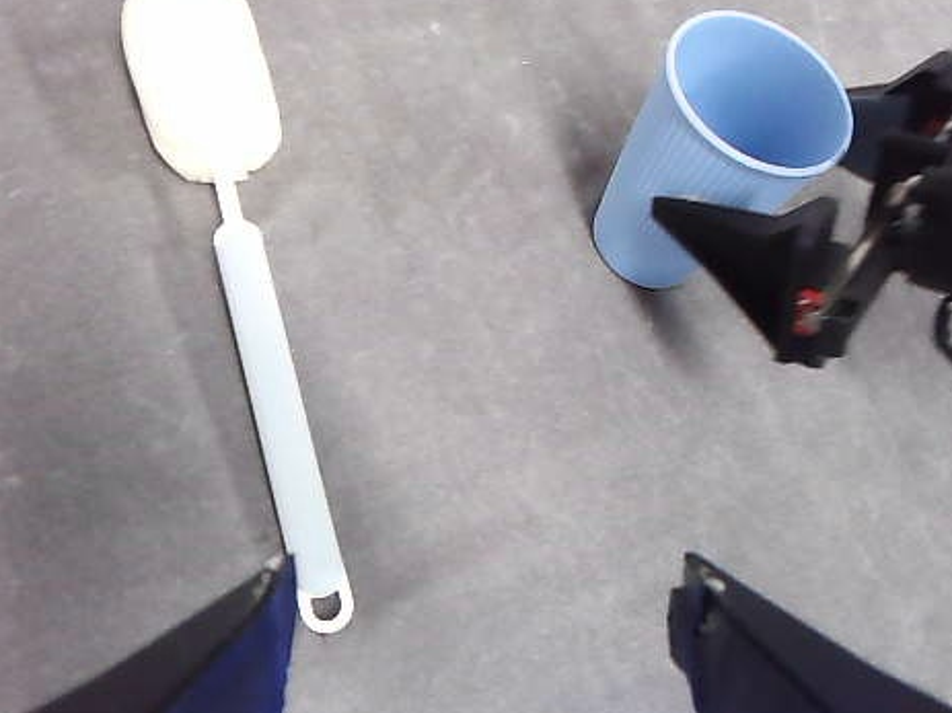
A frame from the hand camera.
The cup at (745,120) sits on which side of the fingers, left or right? Right
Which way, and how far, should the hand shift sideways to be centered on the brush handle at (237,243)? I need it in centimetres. Left 10.1 centimetres
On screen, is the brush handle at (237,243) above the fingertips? Yes
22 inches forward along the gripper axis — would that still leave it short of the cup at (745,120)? No
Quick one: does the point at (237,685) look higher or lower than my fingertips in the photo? Lower
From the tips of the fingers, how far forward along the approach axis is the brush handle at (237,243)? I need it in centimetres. Roughly 26.0 centimetres
